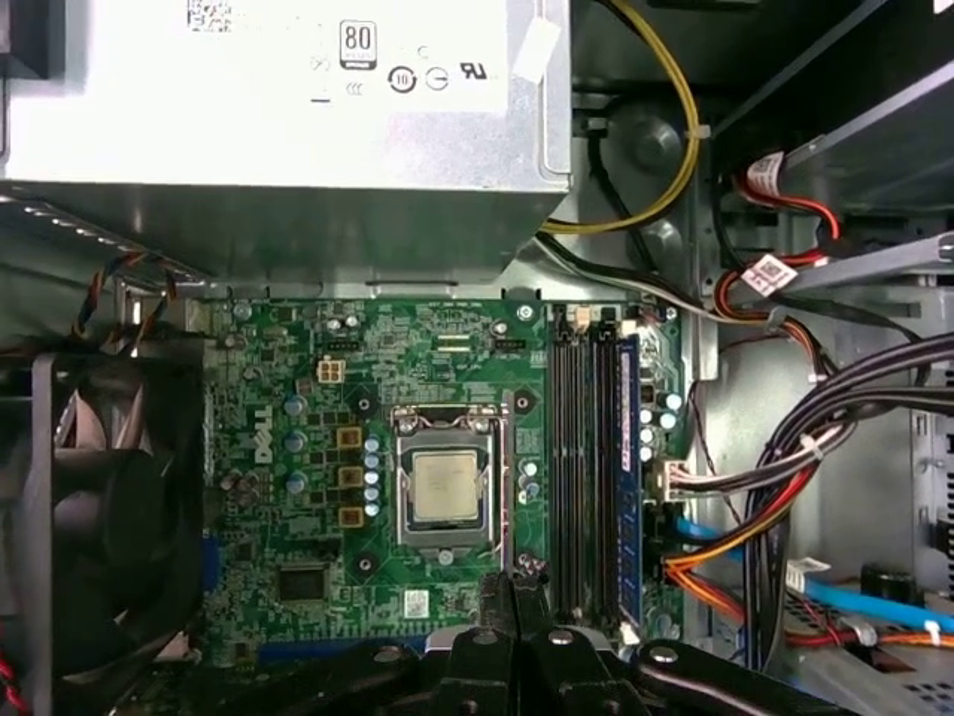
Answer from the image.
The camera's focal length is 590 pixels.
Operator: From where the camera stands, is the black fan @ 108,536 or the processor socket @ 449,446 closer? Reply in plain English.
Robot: The nearer to the camera, of the black fan @ 108,536 and the processor socket @ 449,446, is the black fan.
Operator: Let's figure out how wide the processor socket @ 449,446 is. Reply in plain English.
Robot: Side to side, the width of the processor socket @ 449,446 is about 4.9cm.
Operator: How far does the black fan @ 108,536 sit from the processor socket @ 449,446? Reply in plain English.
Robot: The black fan @ 108,536 lies at a distance from the processor socket @ 449,446 of about 14.6cm.
